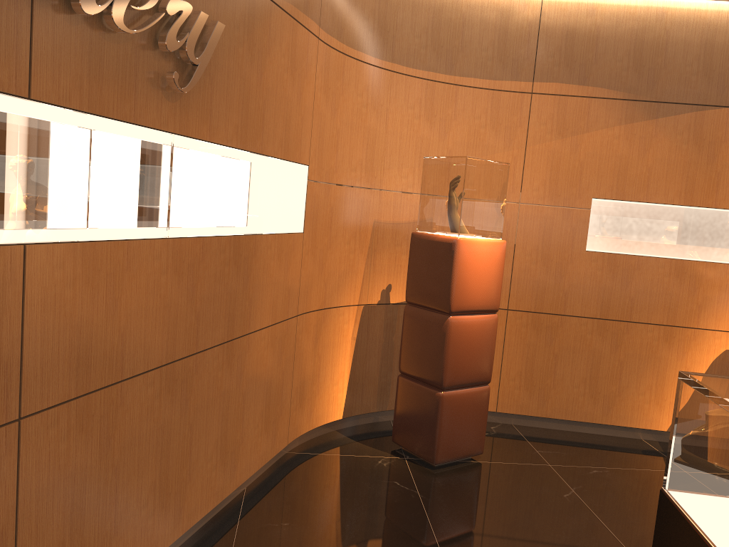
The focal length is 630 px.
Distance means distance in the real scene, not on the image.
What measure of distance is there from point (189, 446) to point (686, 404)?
201 centimetres

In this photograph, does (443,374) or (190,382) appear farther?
(443,374)

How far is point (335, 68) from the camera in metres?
3.99

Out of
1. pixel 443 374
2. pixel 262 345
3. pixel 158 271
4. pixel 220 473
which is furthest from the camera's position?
pixel 443 374

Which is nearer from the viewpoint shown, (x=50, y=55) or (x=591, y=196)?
(x=50, y=55)

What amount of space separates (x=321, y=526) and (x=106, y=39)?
8.02 feet

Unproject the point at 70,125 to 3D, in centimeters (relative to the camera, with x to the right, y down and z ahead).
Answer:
(-89, -45, 192)

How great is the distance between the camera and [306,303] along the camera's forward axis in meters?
4.01

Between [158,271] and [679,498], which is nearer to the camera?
[679,498]

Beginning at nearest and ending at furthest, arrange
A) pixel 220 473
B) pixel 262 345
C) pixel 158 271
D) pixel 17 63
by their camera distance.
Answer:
pixel 17 63, pixel 158 271, pixel 220 473, pixel 262 345

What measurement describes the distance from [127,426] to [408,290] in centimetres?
228

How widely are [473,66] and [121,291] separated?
341 centimetres

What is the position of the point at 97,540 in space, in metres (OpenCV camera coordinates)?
(-0.96, 0.96, 2.26)

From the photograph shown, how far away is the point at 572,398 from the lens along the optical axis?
4974 mm

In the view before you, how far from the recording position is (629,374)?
4.91m

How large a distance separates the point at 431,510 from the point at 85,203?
2.49m

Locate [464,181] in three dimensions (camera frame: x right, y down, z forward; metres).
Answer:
(0.62, -0.56, 3.89)

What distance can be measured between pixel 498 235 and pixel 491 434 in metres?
1.62

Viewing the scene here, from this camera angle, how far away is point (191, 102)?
2523 millimetres

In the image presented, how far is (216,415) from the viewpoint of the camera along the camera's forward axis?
3018 millimetres

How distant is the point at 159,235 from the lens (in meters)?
2.42

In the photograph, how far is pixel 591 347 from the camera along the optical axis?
16.1 ft

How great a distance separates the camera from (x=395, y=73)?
176 inches
